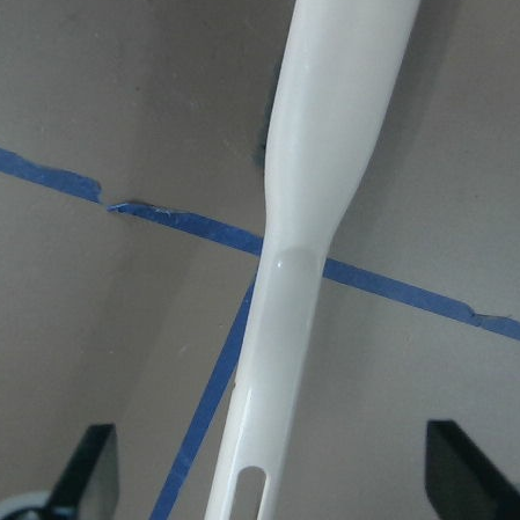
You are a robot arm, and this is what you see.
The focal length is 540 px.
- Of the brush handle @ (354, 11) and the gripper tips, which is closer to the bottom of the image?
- The gripper tips are closer to the bottom edge than the brush handle @ (354, 11).
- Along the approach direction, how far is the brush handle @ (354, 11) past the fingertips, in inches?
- The remaining forward travel before the fingers are even with the brush handle @ (354, 11) is 1.0 inches.
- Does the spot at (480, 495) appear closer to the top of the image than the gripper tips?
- No.
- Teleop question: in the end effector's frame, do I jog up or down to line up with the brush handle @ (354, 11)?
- To aim directly at the brush handle @ (354, 11), the end effector must shift, in its own frame, up.
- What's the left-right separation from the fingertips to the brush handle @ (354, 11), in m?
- I need to move sideways to line up with the brush handle @ (354, 11), and the move is 0.028 meters to the right.
